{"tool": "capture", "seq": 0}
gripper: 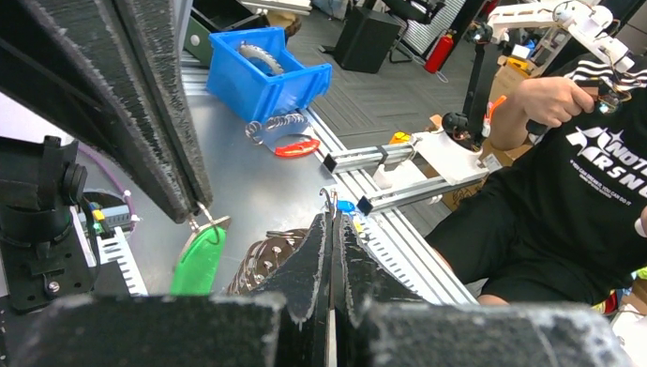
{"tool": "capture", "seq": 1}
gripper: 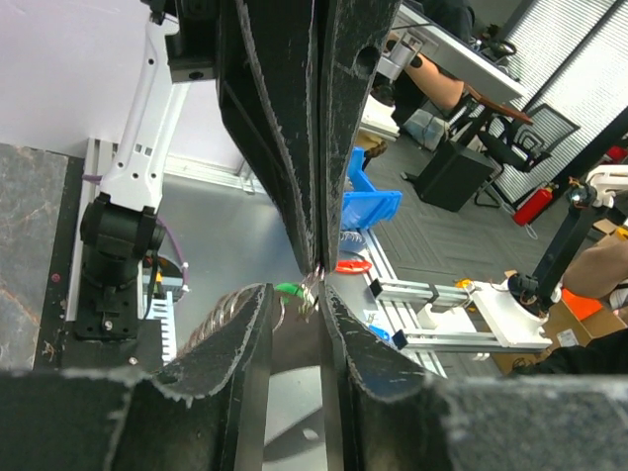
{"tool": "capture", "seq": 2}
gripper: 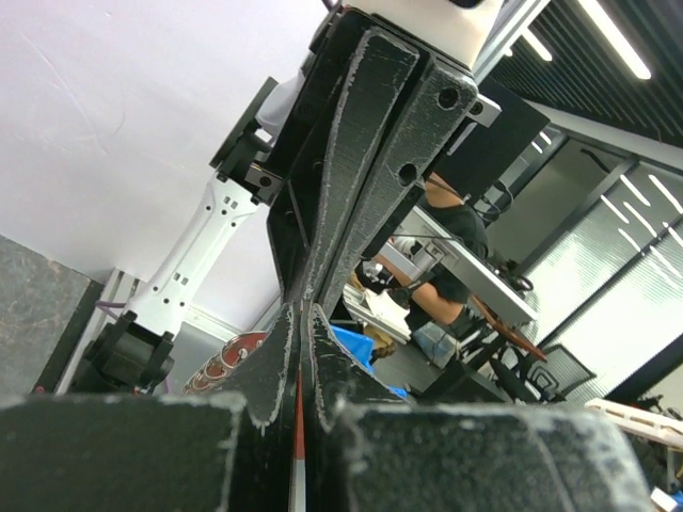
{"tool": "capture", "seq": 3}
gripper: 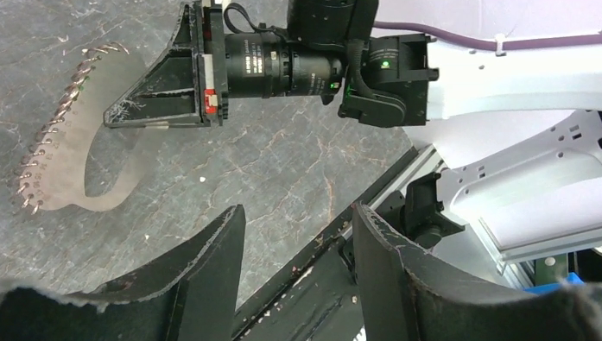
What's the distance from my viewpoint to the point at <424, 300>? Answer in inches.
Around 2.6 inches.
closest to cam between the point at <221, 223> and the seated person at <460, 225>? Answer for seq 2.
The point at <221, 223>.
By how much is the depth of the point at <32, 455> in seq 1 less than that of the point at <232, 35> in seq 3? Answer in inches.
11.3 inches.
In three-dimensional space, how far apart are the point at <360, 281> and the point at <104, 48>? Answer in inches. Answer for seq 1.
Around 22.8 inches.
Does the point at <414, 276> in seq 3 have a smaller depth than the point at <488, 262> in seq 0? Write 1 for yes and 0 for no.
1
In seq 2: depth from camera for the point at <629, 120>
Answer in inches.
Around 167.7 inches.
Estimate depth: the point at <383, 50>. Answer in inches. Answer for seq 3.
Around 12.5 inches.
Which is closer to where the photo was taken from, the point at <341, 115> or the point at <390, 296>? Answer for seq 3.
The point at <390, 296>.
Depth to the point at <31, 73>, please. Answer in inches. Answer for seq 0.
Around 4.7 inches.
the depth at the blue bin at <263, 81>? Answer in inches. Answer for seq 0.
Around 27.8 inches.
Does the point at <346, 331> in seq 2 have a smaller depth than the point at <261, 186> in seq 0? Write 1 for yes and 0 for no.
0
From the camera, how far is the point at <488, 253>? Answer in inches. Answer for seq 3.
Around 31.4 inches.
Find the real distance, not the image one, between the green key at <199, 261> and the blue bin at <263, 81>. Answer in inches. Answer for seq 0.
Around 23.7 inches.
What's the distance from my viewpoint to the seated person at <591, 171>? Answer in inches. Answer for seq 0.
Around 33.3 inches.
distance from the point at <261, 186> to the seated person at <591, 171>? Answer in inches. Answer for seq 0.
Around 27.6 inches.
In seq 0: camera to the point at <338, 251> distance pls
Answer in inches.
Around 4.1 inches.
